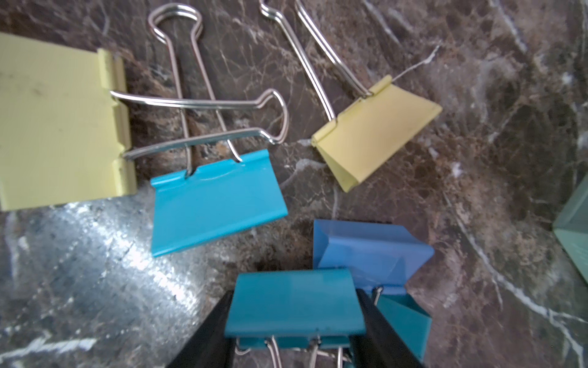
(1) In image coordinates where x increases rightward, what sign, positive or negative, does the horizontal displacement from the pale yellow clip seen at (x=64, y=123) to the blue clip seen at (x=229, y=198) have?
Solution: Positive.
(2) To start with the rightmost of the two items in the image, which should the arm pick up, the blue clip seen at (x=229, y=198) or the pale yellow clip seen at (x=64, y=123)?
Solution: The blue clip.
